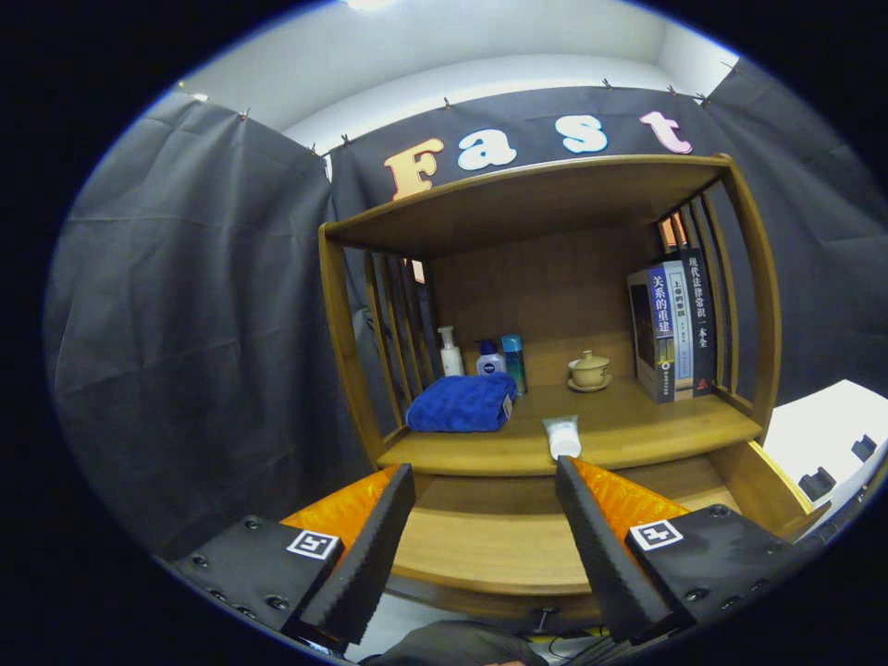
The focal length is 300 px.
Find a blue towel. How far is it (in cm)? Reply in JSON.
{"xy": [459, 403], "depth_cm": 48.7}
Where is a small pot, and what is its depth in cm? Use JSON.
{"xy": [590, 368], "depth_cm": 55.9}
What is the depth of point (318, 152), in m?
1.118
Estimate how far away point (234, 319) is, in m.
0.713
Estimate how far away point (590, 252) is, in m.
0.620
